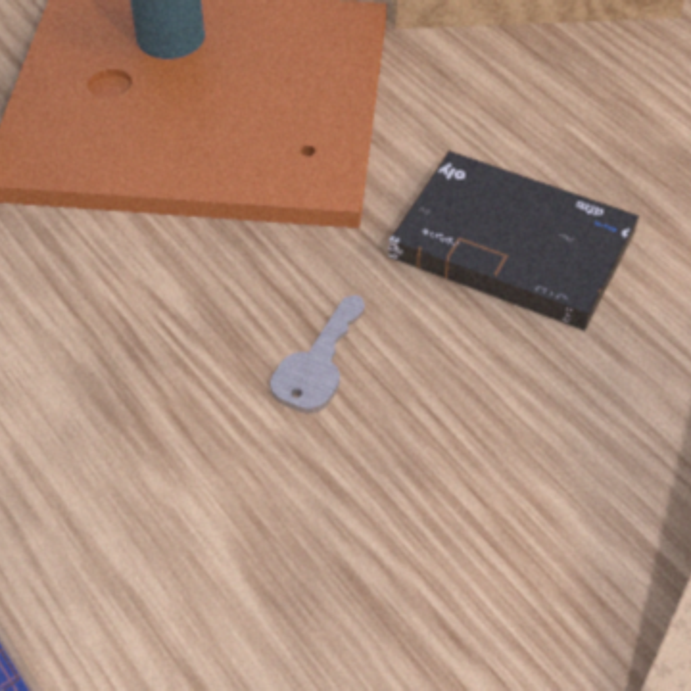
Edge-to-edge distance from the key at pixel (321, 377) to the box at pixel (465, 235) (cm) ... 2
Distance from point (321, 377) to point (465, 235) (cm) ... 8
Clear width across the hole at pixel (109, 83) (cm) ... 2
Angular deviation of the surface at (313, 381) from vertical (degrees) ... 90
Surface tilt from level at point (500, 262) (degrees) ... 0
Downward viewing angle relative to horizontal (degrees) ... 52
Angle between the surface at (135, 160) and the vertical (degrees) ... 90
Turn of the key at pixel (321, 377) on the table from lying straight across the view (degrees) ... 64
